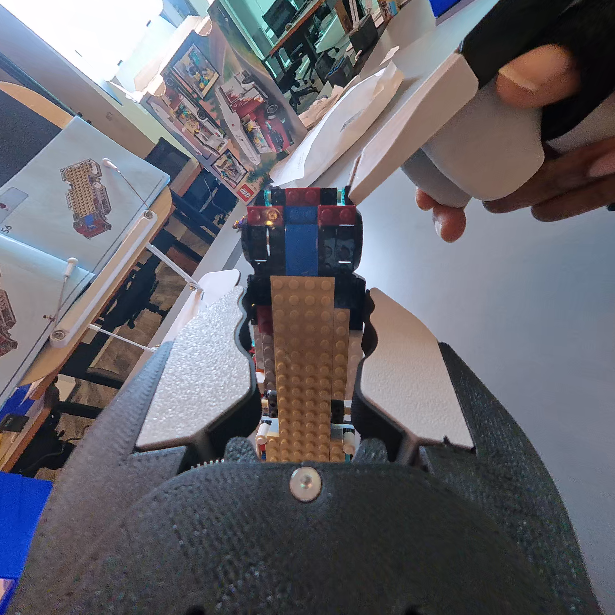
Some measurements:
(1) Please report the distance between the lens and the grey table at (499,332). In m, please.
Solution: The grey table at (499,332) is at a depth of 0.168 meters.
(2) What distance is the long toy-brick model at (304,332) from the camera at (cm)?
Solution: The camera sees the long toy-brick model at (304,332) at a depth of 13.3 centimeters.
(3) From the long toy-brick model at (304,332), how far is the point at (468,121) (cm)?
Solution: The point at (468,121) lies at a distance from the long toy-brick model at (304,332) of about 11.0 centimeters.
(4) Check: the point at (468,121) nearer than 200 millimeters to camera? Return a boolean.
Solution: True
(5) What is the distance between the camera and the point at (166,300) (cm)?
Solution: The range from the camera to the point at (166,300) is 318.2 centimeters.
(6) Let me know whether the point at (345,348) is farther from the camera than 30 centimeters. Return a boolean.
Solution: False
